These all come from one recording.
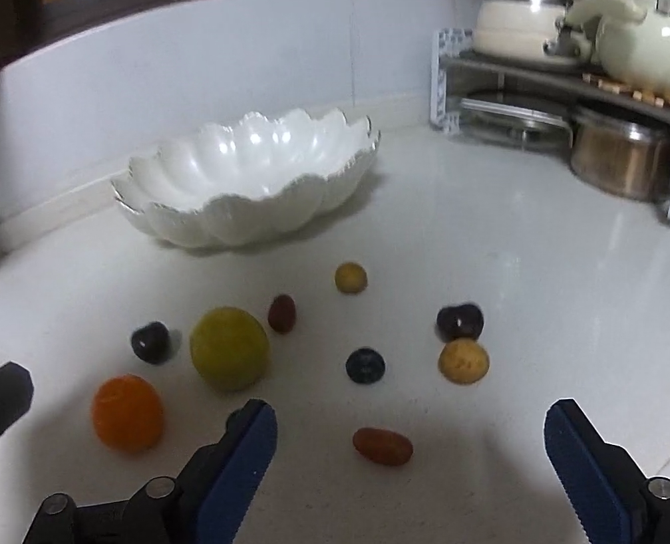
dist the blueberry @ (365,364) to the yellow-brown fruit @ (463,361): 55 millimeters
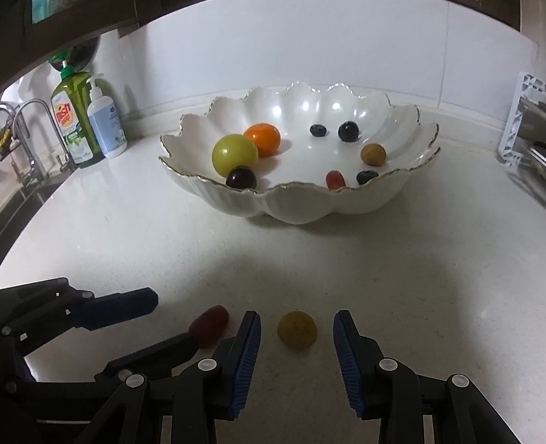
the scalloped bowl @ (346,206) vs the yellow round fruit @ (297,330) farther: the scalloped bowl
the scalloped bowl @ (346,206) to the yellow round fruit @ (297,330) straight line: 87 millimeters
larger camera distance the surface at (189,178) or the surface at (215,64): the surface at (215,64)
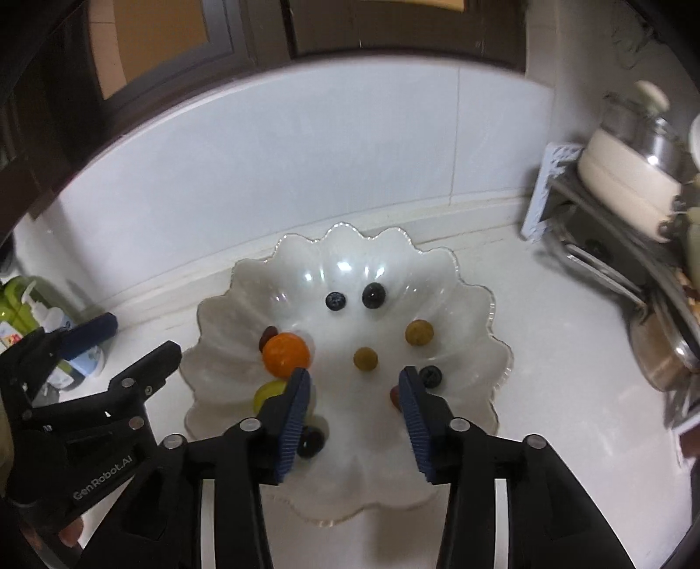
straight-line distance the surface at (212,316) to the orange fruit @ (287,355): 91 millimeters
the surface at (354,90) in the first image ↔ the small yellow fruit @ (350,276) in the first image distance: 415 millimeters
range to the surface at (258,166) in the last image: 250 millimeters
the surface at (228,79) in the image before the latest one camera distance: 388 millimeters
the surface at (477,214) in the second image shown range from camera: 199 millimeters
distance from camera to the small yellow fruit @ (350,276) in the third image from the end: 293 millimeters
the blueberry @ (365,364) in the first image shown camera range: 227 millimeters
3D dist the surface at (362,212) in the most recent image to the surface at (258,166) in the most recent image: 144 millimeters
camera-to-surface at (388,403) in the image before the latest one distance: 53 millimeters
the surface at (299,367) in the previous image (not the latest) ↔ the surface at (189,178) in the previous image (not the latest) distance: 141 millimeters
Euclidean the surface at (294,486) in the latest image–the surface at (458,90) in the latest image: 418 millimeters
